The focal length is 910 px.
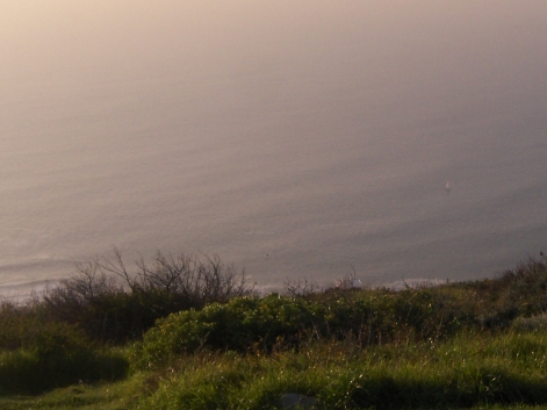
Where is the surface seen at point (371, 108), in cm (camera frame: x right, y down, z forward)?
(666, -658, 6149)

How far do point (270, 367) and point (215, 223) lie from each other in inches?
1311

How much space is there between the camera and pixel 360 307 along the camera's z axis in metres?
12.3

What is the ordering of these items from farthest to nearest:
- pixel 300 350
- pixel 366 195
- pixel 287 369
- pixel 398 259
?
1. pixel 366 195
2. pixel 398 259
3. pixel 300 350
4. pixel 287 369

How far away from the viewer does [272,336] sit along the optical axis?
1130 cm

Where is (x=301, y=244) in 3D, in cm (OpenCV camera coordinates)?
(125, 171, 3995)

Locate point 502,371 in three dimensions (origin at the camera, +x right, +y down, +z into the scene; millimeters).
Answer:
(1971, 1434, 7766)

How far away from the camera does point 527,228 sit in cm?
4009

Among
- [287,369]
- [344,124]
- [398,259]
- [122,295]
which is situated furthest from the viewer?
[344,124]

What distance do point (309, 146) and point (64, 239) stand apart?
1709 cm

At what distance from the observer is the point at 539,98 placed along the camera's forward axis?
63095mm

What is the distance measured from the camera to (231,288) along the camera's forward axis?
17.6m

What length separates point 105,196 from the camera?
45.7 metres

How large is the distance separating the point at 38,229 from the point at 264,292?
14359 millimetres

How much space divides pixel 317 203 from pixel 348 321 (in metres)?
33.0

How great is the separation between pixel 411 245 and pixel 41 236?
1619 centimetres

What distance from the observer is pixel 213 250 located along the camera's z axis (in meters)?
39.0

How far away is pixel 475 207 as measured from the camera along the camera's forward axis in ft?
141

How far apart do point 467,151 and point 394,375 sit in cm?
4451

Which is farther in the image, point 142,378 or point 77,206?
point 77,206

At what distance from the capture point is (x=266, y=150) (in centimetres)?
5215

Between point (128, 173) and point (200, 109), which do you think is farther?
point (200, 109)

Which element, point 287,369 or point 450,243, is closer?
point 287,369
